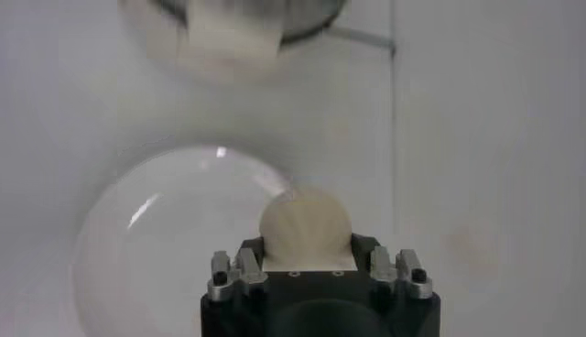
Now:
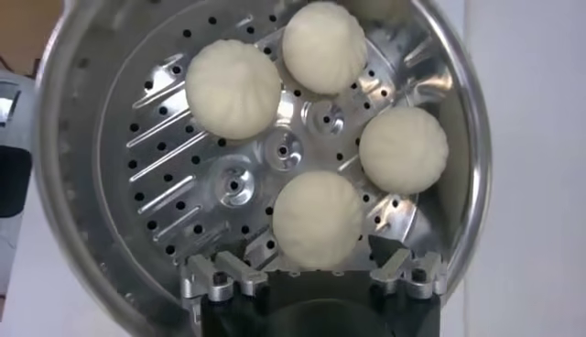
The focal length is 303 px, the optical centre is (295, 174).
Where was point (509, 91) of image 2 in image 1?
out of view
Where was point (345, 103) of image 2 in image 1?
out of view
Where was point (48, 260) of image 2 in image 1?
[27, 45]
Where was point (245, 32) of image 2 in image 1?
out of view
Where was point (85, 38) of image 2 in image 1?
out of view
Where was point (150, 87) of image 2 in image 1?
out of view
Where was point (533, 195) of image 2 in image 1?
[445, 49]
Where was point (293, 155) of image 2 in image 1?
out of view
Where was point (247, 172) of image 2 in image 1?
out of view
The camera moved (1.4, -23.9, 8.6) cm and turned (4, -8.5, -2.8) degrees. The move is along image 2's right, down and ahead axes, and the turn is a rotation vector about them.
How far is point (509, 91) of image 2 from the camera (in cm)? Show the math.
In image 1: out of view, so can't triangulate
Depth by eye ≈ 49.5 cm
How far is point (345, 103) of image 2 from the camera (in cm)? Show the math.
In image 1: out of view, so can't triangulate
Depth by eye ≈ 28.1 cm
